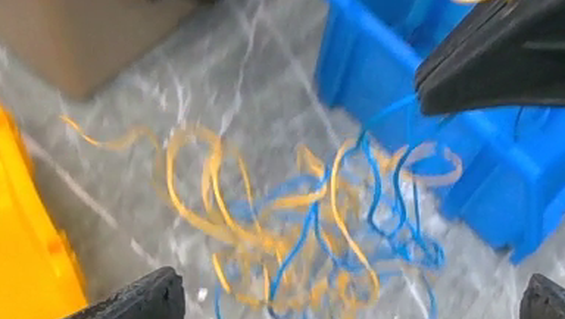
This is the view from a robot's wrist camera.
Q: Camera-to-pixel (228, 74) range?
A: about 0.536 m
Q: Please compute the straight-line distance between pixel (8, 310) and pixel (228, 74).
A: about 0.239 m
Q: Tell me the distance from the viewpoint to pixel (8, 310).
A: about 0.419 m
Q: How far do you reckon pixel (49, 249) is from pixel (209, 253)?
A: about 0.120 m
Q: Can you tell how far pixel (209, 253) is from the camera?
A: about 0.455 m
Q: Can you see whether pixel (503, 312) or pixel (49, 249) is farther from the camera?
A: pixel (503, 312)
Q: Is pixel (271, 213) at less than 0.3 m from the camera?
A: no
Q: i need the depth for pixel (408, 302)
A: about 0.453 m
